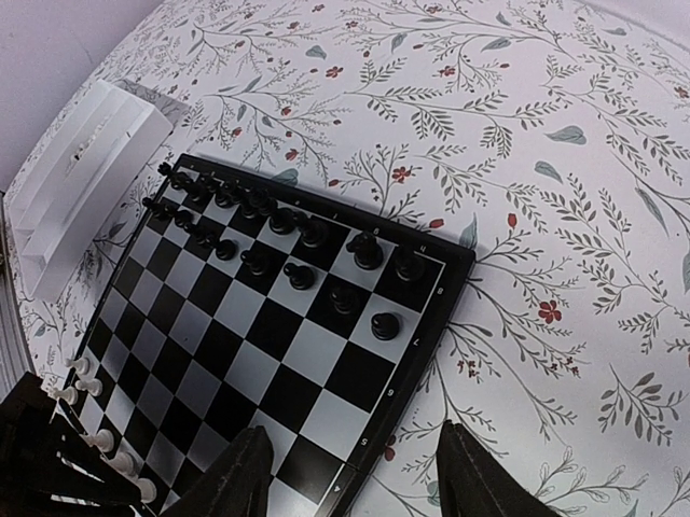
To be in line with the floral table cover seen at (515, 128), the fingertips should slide twelve centimetres right.
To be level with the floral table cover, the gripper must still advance twenty centimetres.
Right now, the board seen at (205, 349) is seventeen centimetres from the gripper tips.
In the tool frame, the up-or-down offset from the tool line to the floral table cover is seven centimetres up.
